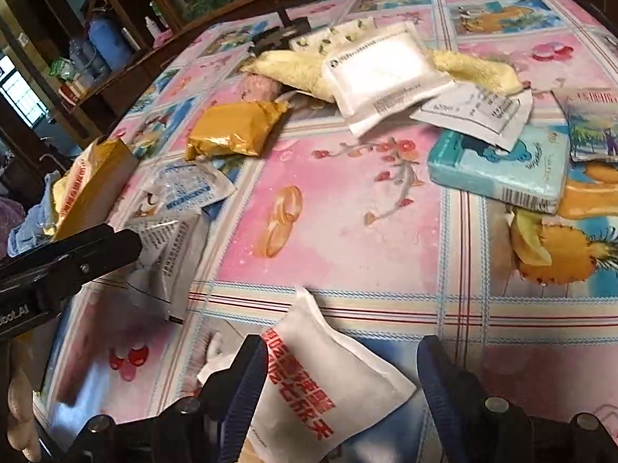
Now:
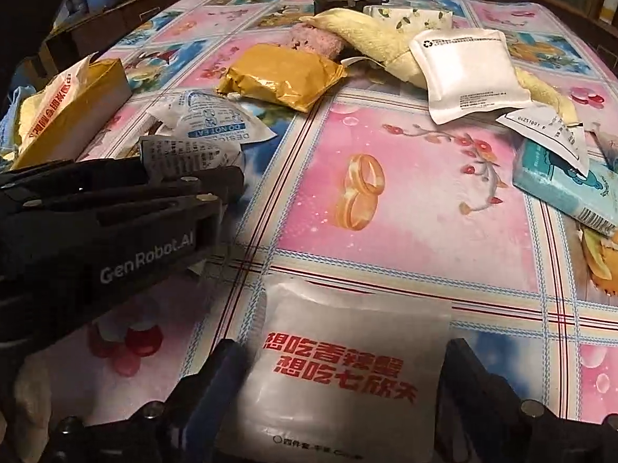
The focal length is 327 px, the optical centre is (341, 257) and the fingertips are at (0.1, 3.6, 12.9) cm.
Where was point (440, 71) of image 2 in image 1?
[350, 85]
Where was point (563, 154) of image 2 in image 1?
[479, 133]
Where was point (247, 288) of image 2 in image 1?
[195, 313]
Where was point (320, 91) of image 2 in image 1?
[266, 132]
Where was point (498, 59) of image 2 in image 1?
[404, 53]
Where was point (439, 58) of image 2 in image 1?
[347, 73]
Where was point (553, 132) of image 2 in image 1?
[468, 112]
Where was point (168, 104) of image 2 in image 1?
[154, 174]
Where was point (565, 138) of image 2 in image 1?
[486, 114]
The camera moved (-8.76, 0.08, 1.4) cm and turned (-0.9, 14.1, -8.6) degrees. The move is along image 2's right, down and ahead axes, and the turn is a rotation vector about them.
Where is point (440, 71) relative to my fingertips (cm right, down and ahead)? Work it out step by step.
In image 1: (350, 85)
Lens distortion: too large to triangulate
Depth by eye ≈ 17.5 cm
Right of the camera ≈ 6.2 cm
Down from the camera ≈ -11.8 cm
From the fingertips = (right, down, depth) - fingertips = (6.2, -11.8, 17.5) - (0.1, 3.6, 12.9) = (6.1, -15.4, 4.6) cm
Would the fingertips close on that exact spot? no
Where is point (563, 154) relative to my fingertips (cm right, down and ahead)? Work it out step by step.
In image 1: (479, 133)
Lens distortion: too large to triangulate
Depth by eye ≈ 15.2 cm
Right of the camera ≈ 13.0 cm
Down from the camera ≈ -6.0 cm
From the fingertips = (right, down, depth) - fingertips = (13.0, -6.0, 15.2) - (0.1, 3.6, 12.9) = (12.9, -9.6, 2.3) cm
Would the fingertips close on that exact spot? no
